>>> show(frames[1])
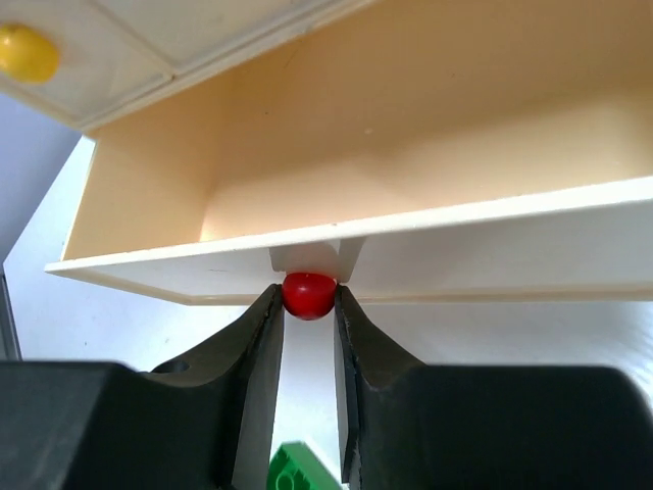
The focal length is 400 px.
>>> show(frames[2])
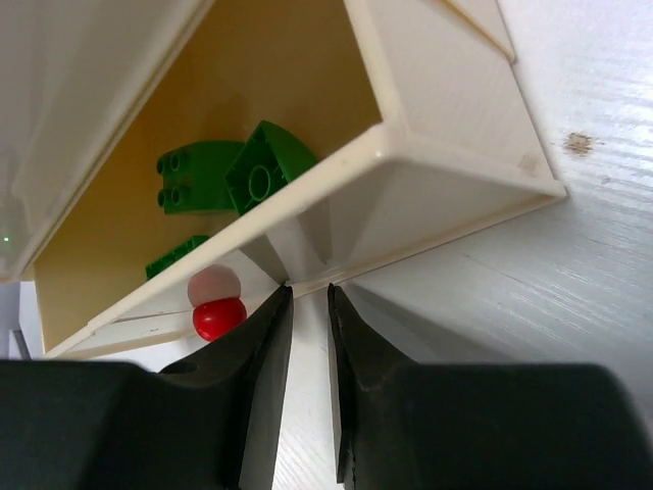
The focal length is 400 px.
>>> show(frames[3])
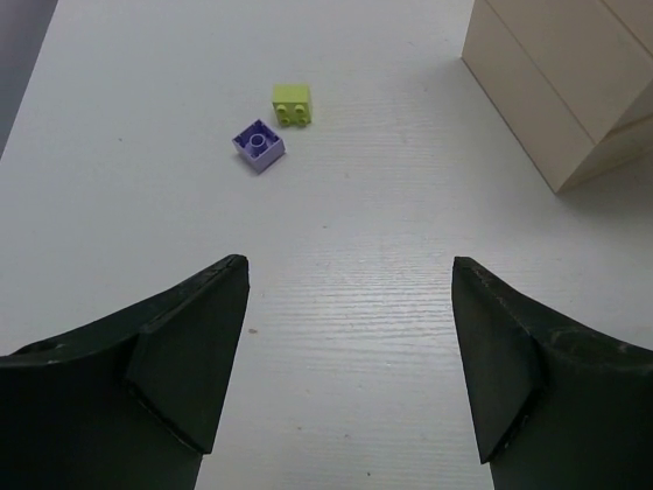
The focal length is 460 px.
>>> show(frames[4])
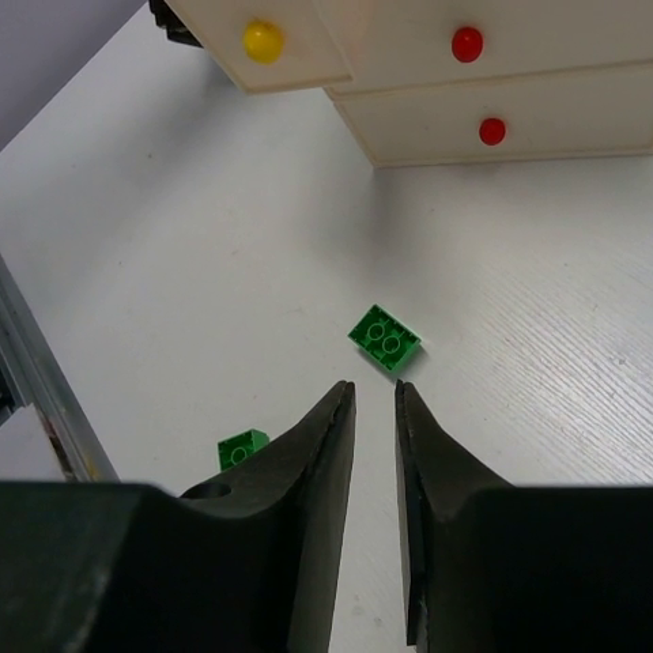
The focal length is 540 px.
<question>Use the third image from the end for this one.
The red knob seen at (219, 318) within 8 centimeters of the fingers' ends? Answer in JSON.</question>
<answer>{"result": true}</answer>
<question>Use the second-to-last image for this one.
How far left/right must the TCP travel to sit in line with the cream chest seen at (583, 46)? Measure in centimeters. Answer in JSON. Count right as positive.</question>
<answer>{"right_cm": 14.3}</answer>
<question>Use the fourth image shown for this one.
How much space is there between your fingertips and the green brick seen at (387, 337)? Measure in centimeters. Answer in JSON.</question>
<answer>{"result_cm": 23.2}</answer>
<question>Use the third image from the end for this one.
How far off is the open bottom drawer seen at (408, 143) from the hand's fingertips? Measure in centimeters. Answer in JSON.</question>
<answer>{"result_cm": 10.3}</answer>
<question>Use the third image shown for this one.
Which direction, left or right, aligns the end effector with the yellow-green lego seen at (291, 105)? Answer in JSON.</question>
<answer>{"result": "left"}</answer>
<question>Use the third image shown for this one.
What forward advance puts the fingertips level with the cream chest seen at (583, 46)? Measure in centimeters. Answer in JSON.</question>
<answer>{"result_cm": 18.5}</answer>
